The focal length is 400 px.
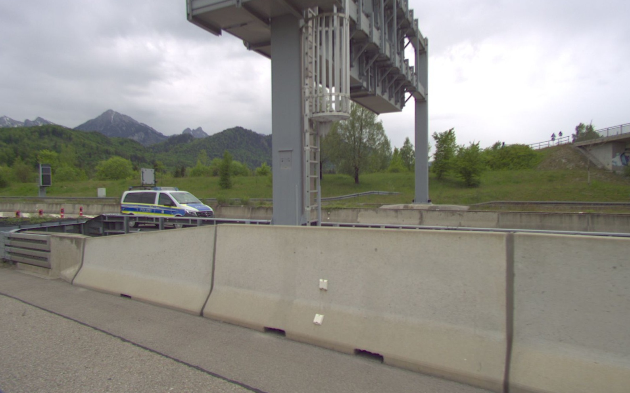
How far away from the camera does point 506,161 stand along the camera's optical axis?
57.3 m

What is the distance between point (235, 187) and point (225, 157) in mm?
4693

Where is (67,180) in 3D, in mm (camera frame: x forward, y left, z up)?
(77801, 49794, 3096)

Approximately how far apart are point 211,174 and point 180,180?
7.35 metres

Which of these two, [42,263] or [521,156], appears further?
[521,156]

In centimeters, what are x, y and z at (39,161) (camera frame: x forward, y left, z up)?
(6986, 4984, 622)

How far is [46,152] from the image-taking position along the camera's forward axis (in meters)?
70.9

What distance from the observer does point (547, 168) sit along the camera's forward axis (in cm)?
5416

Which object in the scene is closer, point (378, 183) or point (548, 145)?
point (378, 183)

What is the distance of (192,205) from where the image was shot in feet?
60.8

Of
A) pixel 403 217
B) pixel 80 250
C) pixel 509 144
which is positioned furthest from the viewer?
pixel 509 144

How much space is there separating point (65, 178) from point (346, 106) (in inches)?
3351

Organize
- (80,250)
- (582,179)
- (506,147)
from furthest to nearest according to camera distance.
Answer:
1. (506,147)
2. (582,179)
3. (80,250)

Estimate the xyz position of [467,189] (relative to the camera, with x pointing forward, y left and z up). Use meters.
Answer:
(44.40, -16.90, 0.71)

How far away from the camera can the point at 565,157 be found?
55.2 meters

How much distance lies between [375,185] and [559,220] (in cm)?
3227

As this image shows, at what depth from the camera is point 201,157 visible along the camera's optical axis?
3080 inches

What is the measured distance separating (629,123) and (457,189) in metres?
21.1

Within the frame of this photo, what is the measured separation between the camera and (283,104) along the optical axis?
24.9 feet

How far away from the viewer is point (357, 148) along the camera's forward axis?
1868 inches

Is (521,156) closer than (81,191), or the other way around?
(521,156)

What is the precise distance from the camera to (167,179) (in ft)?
247

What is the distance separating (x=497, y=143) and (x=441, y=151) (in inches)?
586
